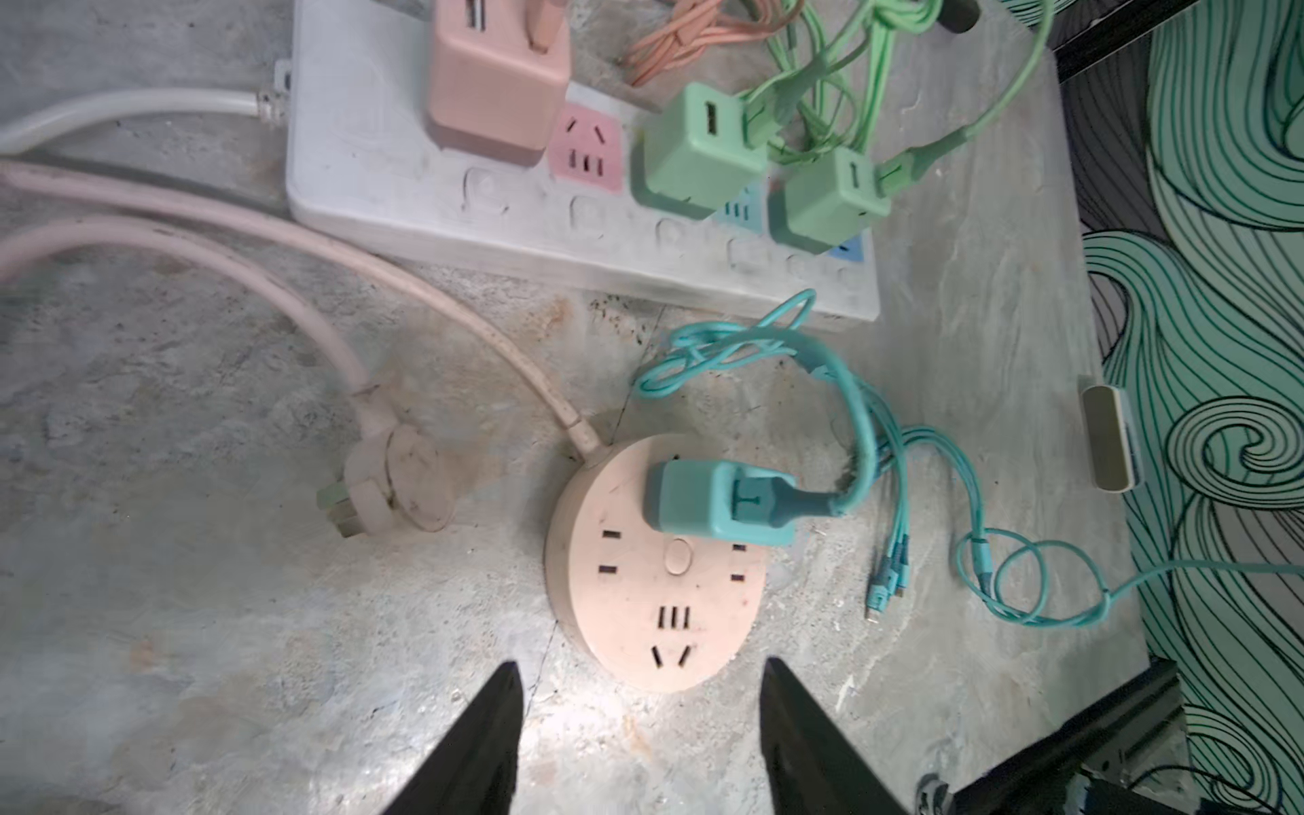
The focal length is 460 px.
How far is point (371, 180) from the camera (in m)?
0.155
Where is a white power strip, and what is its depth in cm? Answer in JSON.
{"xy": [418, 202], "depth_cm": 16.1}
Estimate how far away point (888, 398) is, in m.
0.330
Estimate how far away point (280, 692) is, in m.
0.150
